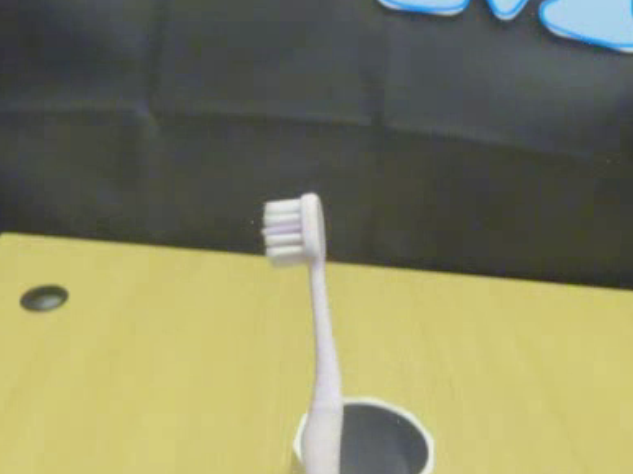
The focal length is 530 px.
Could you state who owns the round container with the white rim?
The owner of the container cannot be determined from the photo.
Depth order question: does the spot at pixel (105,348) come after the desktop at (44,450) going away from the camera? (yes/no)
yes
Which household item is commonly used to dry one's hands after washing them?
A towel.
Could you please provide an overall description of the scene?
A pale toothbrush stands upright in a round, white-rimmed container with a dark interior. Behind it is a yellowish, wood-like surface with a small dark oval on its left side. A dark backdrop fills the upper part of the view, with light blue shapes partly visible at the top right.
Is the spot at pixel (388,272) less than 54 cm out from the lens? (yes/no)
no
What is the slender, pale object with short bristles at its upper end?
It is a toothbrush.
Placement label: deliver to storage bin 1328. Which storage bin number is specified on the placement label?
The label specifies storage bin 1328.
